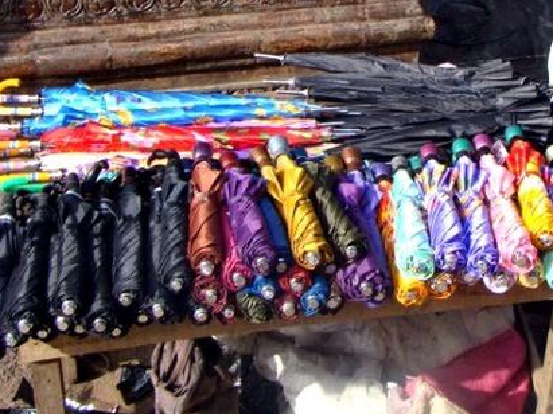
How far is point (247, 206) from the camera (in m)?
2.587
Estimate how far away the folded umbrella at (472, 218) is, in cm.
269.9
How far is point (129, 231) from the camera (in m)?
2.580
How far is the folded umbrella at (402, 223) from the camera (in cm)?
270.3
